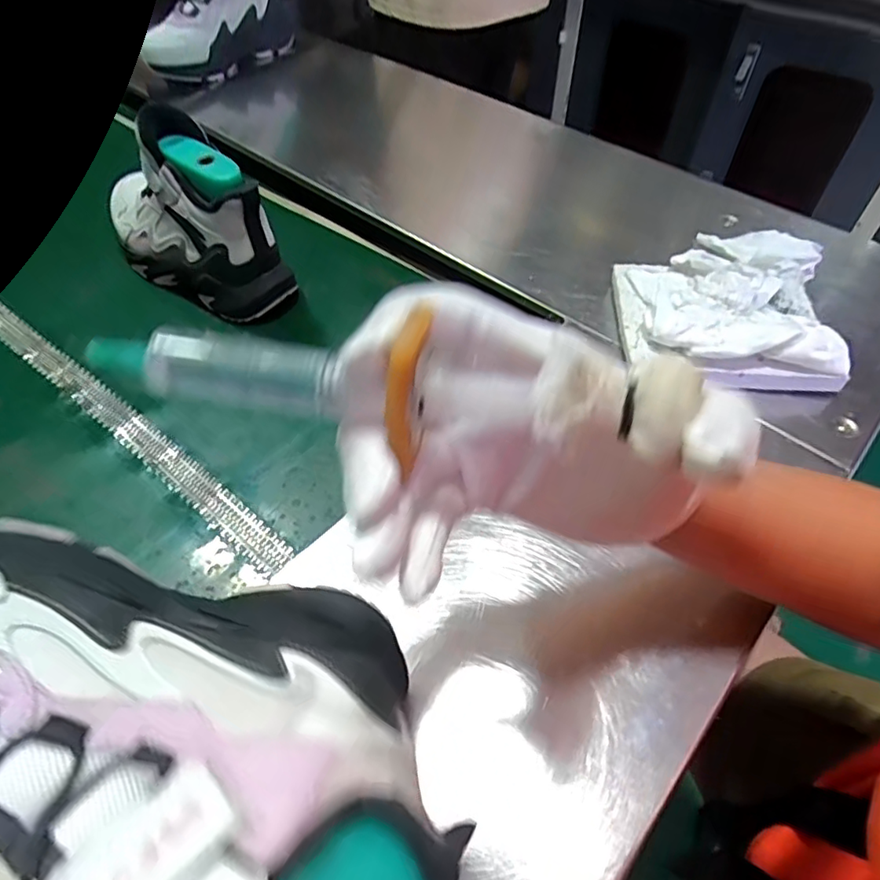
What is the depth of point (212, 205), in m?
0.486
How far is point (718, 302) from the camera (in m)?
0.470
